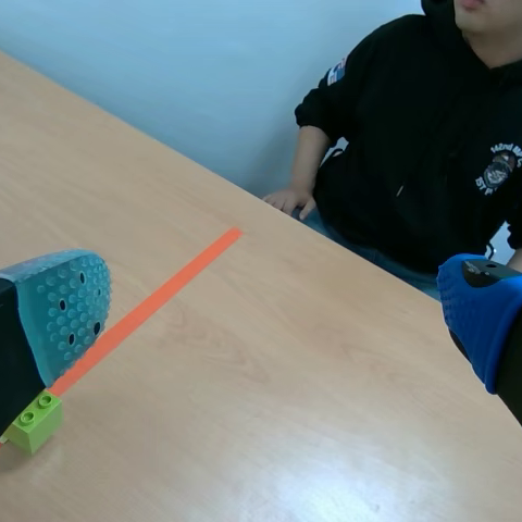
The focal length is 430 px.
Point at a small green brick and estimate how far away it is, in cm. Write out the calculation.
Location: (40, 419)
Edge pixels: (15, 445), (60, 400)
Span in pixels = sqrt((60 - 15)^2 + (445 - 400)^2) = 64 px
Physical span ≈ 5.1 cm
Distance from the camera = focal length * physical span / span in pixels = 430 * 5.1 / 64 = 34.3 cm
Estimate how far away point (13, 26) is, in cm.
86.6
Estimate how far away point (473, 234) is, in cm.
84.9
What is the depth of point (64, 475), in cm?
34.6
